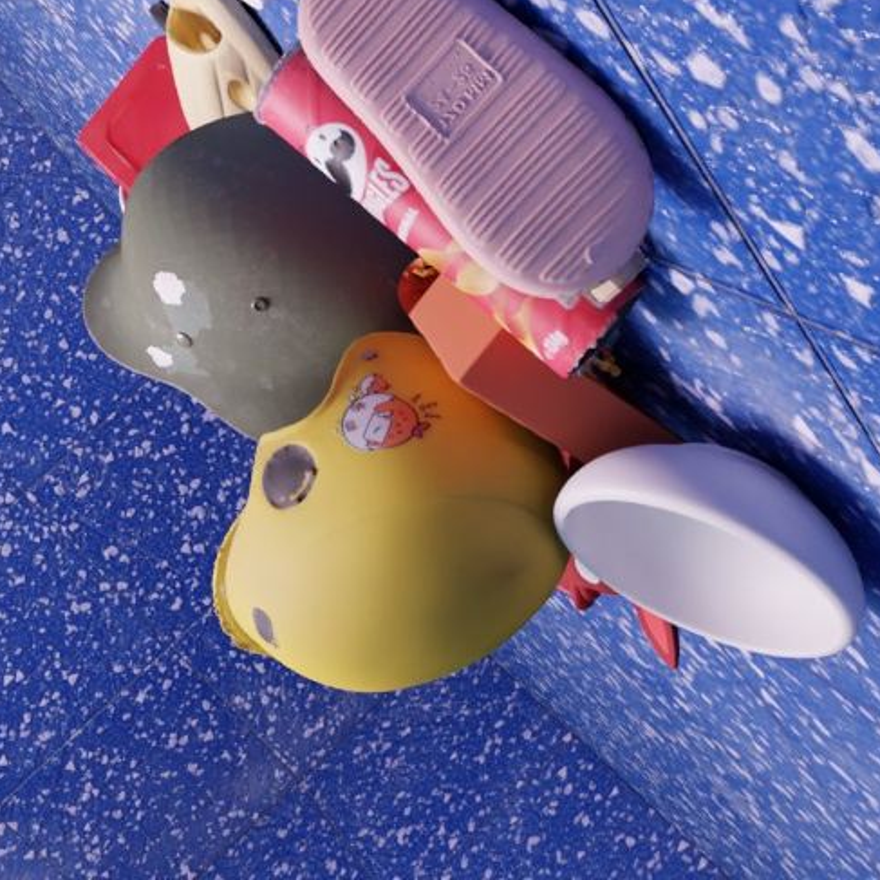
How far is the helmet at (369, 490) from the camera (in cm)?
102.2
